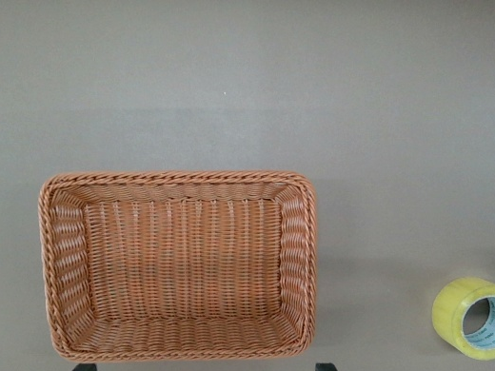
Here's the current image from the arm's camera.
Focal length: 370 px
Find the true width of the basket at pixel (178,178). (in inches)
9.1 in
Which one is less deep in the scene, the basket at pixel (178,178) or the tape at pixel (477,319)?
The basket
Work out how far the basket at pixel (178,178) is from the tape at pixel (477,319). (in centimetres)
49.7 cm
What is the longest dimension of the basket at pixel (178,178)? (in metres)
0.325 m
